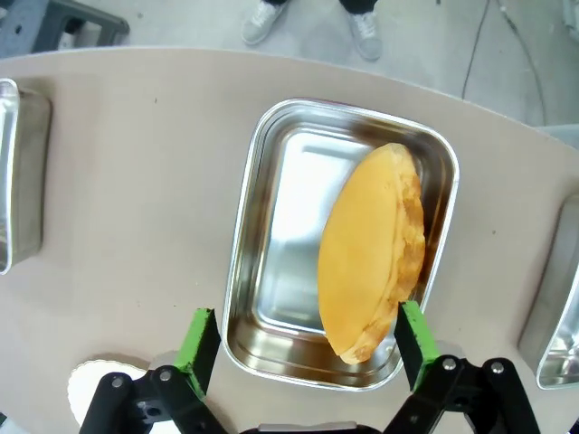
lens-to-pixel <232, 28> distance:
101.9 centimetres.
how much farther pixel <136, 363> is than pixel <324, 153>:
5.2 centimetres.
the bread seen at <374, 253> z-depth:
19.2 centimetres.
farther one between pixel <308, 277> and pixel <261, 366>:
Pixel <308, 277>.
the container seen at <262, 226> vs pixel <346, 328> closest:
Pixel <346, 328>.
estimated depth of pixel <550, 241>:
23.3 centimetres.
